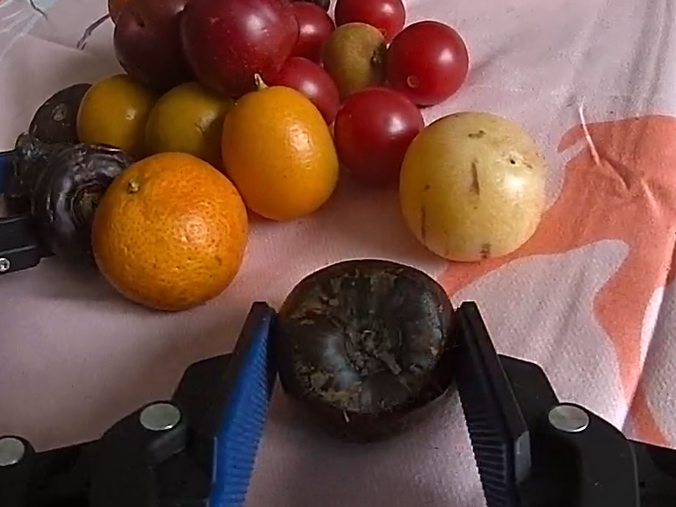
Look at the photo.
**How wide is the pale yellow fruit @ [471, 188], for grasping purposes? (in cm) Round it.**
Somewhere near 4 cm.

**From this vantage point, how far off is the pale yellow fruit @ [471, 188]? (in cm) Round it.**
13 cm, roughly.

